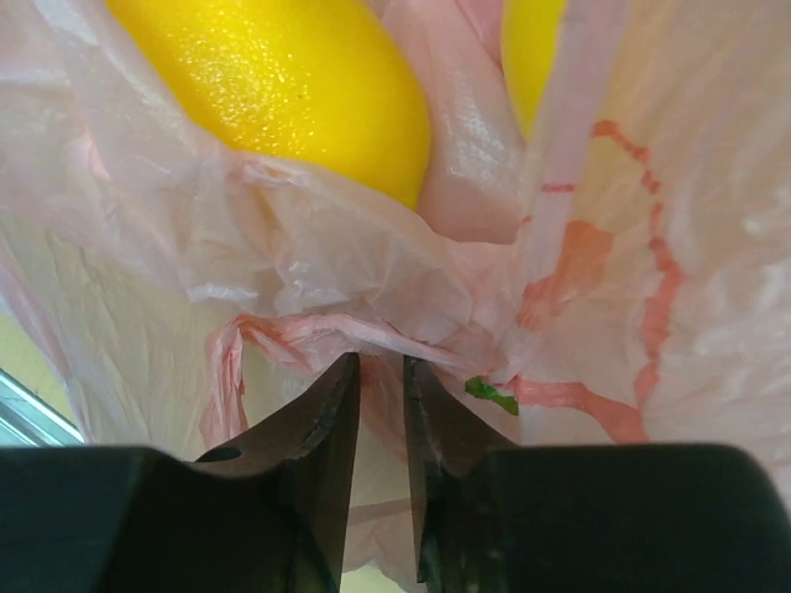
> State the lateral offset of the pink plastic bag at pixel (597, 268) with respect to the gripper tips. In m, please. Answer in a sentence.
In the left-right direction, the pink plastic bag at pixel (597, 268) is displaced from the claw by 0.069 metres right.
> How much approach distance remains between the fingertips and the glossy yellow fruit at pixel (532, 21), in m? Answer in a sentence.
To be level with the glossy yellow fruit at pixel (532, 21), the gripper must still advance 0.051 metres.
> Side offset from my fingertips to the glossy yellow fruit at pixel (532, 21), in m? Answer in a sentence.
Lining my fingers up with the glossy yellow fruit at pixel (532, 21) takes a sideways move of 0.039 metres right.
> Compute the distance along the gripper's forward axis from the finger tips to the pink plastic bag at pixel (597, 268). In m, please. Answer in a sentence.
The remaining forward travel before the fingers are even with the pink plastic bag at pixel (597, 268) is 0.026 metres.
